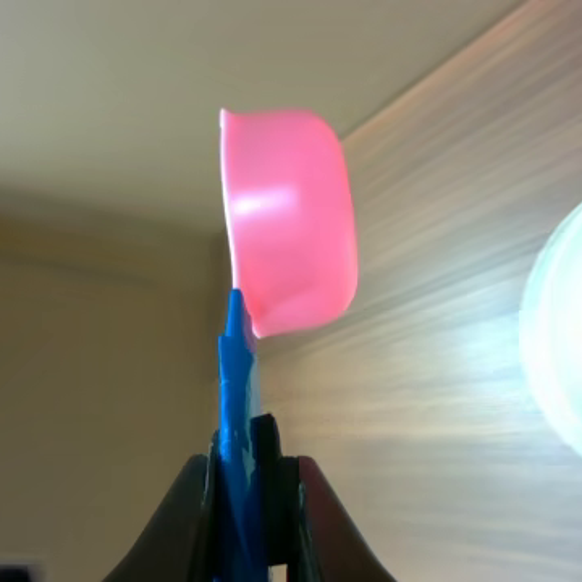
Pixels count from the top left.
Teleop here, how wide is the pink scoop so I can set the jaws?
34 millimetres
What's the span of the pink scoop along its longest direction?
61 millimetres
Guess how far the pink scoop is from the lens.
138 millimetres
